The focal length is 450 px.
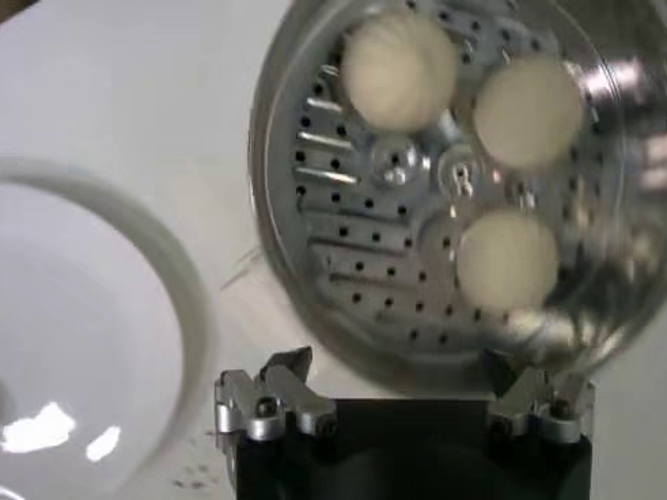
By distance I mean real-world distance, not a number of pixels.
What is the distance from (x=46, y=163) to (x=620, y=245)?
49.2 centimetres

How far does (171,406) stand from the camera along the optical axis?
1.464 ft

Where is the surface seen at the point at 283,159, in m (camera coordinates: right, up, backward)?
(-0.033, 0.060, -0.308)

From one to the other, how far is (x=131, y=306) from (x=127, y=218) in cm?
8.3

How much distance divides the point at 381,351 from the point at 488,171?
15.7 cm

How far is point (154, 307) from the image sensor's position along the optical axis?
0.435 meters

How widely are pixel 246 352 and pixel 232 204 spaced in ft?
0.498

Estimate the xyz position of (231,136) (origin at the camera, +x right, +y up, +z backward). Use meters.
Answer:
(-0.096, 0.109, -0.446)

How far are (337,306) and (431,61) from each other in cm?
17.6

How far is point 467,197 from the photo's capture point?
0.333 m

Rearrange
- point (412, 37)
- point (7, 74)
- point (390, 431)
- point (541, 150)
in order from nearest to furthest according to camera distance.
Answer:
point (390, 431), point (412, 37), point (541, 150), point (7, 74)

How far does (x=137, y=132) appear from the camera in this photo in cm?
43.6

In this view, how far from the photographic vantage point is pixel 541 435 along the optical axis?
0.146 m

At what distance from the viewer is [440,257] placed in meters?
0.336

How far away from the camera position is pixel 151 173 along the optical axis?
441 millimetres

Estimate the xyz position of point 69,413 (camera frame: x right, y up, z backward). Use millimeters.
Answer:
(-252, -157, -455)

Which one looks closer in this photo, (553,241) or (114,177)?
(553,241)

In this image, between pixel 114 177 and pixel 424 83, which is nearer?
pixel 424 83

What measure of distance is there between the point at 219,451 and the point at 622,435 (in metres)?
0.501

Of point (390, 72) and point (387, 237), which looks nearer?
point (390, 72)

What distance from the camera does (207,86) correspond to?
438 millimetres

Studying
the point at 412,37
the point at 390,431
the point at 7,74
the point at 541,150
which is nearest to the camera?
the point at 390,431

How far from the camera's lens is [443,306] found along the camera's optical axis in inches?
13.43
